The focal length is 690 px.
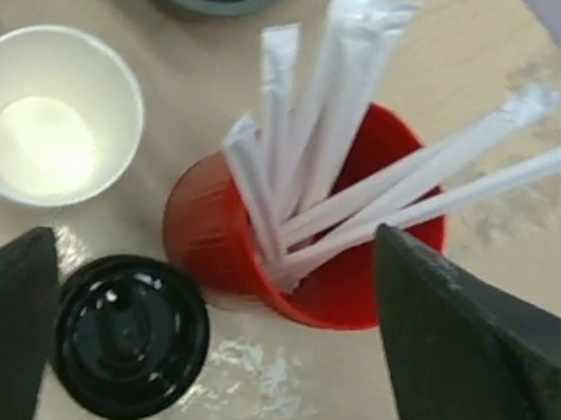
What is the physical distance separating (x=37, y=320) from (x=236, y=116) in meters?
0.35

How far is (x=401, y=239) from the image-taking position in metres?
0.13

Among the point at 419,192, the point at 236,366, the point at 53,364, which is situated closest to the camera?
the point at 419,192

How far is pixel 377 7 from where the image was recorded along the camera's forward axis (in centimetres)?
26.7

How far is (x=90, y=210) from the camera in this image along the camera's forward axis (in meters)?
0.42

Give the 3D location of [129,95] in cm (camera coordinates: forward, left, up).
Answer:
(34.0, 7.6, 5.8)

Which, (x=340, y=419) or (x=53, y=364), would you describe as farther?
(x=340, y=419)

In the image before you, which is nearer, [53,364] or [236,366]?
[53,364]

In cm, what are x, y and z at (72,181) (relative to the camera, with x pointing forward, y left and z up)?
(41.0, 12.6, 1.7)

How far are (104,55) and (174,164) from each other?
125 millimetres

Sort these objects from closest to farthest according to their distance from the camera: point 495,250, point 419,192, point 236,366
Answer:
point 419,192 < point 236,366 < point 495,250

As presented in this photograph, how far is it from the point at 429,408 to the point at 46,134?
340 mm

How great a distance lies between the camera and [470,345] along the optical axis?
9.5 cm

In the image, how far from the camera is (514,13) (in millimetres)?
565

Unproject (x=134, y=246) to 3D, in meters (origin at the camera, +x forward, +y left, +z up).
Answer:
(0.432, 0.092, -0.023)

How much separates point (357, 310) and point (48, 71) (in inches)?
7.99

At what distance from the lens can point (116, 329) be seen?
1.289ft

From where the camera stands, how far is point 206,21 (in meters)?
0.46

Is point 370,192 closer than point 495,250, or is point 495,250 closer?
point 370,192

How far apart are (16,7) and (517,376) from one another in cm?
41.4

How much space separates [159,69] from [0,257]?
1.133ft

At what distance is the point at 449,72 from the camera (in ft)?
1.75

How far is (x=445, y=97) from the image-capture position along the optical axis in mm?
531
